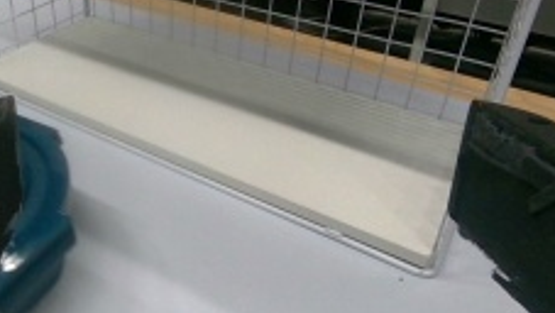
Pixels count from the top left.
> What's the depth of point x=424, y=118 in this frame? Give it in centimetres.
Somewhere near 44.8 cm.
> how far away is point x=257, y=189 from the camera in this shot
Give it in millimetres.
Maybe 356 mm.
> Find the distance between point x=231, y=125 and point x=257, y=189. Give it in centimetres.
7.2 cm
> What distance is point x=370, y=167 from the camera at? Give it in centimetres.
38.6 cm from the camera.
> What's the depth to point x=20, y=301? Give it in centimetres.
Point x=20, y=301 sits about 21.6 cm away.
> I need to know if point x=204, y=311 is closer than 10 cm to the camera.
nope
